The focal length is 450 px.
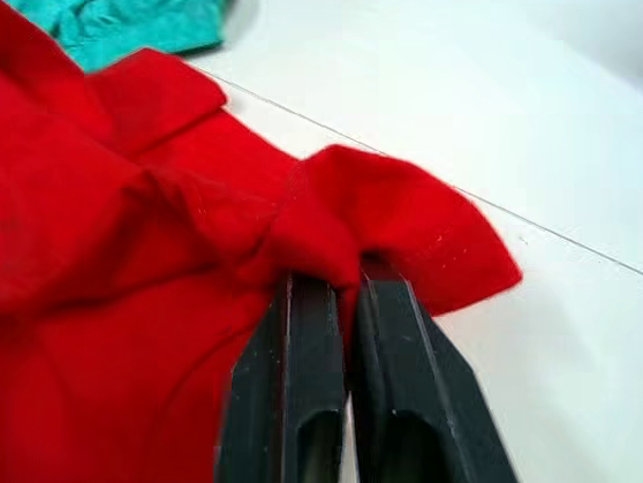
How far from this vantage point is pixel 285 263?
0.256 feet

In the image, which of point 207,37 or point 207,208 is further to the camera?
point 207,37

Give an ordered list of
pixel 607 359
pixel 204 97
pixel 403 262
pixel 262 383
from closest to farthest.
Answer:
pixel 262 383 < pixel 403 262 < pixel 607 359 < pixel 204 97

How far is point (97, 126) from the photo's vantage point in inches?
7.29

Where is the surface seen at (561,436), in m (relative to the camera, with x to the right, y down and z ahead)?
(0.064, 0.052, 0.121)

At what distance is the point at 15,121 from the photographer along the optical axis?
0.149m

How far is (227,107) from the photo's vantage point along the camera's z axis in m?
0.233

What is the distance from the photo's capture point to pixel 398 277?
0.246ft

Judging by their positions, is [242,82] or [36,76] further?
[242,82]

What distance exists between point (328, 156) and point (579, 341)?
0.324 ft

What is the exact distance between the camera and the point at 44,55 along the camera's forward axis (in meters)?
0.186

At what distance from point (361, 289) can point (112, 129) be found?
162 mm

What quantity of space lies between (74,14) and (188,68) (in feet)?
0.285

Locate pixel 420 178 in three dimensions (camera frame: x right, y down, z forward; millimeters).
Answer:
(22, -14, 100)

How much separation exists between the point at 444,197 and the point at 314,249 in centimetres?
3.7

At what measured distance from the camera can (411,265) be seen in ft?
0.300

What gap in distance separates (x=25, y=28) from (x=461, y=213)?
0.612 ft

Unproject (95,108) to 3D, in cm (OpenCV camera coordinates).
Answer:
(-9.8, -5.8, 19.1)

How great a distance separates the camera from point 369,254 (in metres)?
0.082

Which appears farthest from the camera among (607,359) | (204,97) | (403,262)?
(204,97)

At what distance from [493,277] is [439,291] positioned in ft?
0.068

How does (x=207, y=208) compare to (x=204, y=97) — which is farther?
(x=204, y=97)

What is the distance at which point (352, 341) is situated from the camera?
0.072 metres
